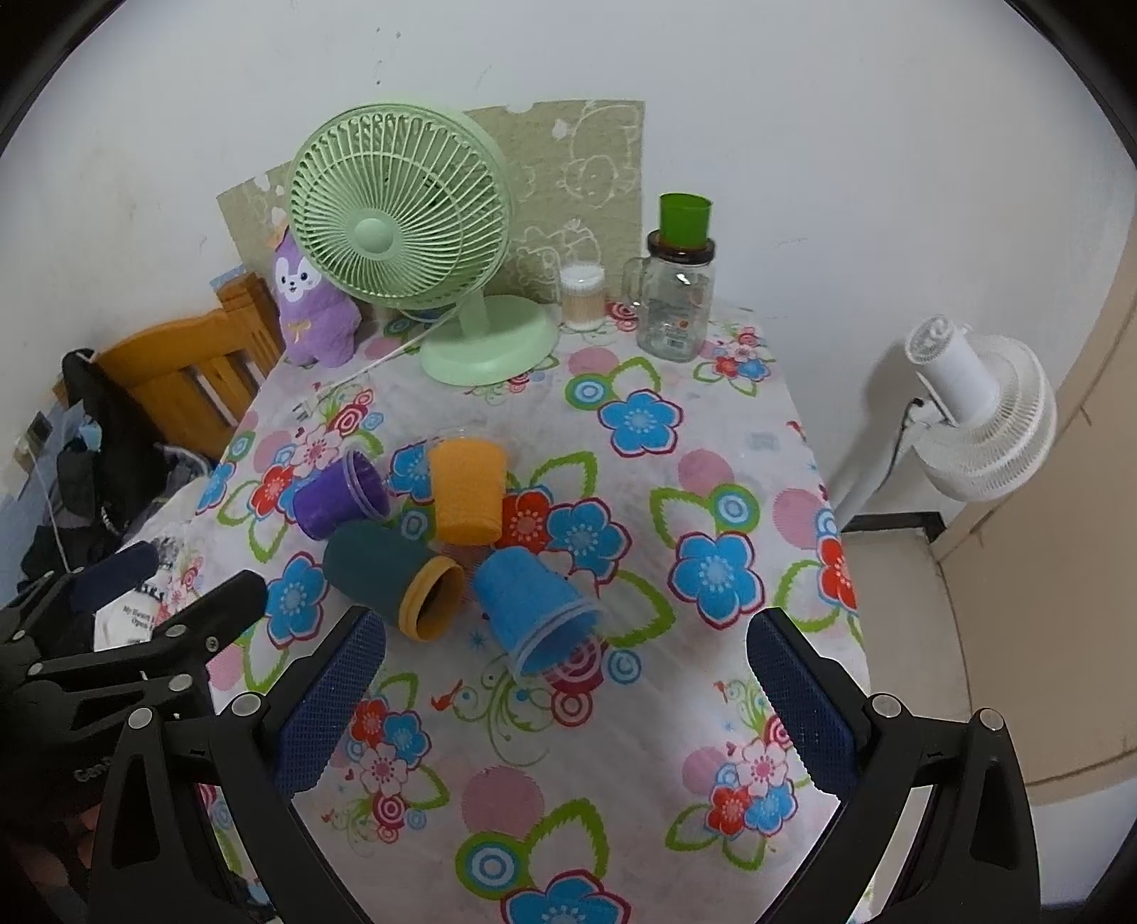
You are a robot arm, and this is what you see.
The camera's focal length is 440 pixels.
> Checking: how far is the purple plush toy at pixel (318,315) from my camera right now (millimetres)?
~476 millimetres
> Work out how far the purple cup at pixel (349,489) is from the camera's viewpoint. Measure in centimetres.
~32.6 centimetres
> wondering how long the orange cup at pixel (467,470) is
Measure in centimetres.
~8.5 centimetres
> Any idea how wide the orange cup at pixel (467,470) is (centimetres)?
~5.9 centimetres
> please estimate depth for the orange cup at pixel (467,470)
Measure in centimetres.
~33.6 centimetres
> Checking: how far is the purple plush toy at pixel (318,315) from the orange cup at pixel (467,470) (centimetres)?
~35.4 centimetres
